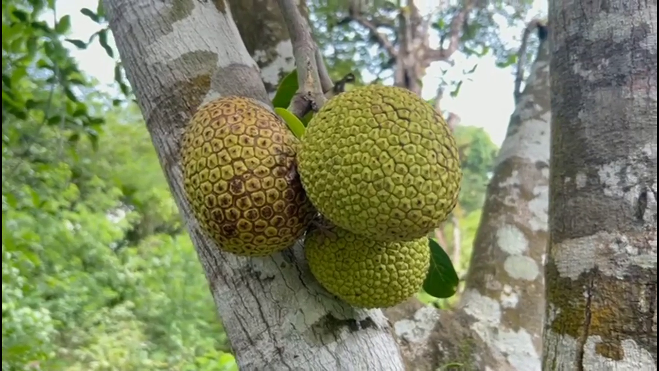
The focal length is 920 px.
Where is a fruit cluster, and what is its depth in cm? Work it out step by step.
Pixel: (328, 186)
Edge pixels: (184, 162), (453, 208)
Apparent size = √((453 − 184)² + (208 − 162)²) = 273 px
Actual size ≈ 17.0 cm
Depth = focal length × actual size ÷ apparent size = 920 × 17.0 ÷ 273 = 57.3 cm
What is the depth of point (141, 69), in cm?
62.3
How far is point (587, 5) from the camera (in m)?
0.686
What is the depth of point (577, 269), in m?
0.636
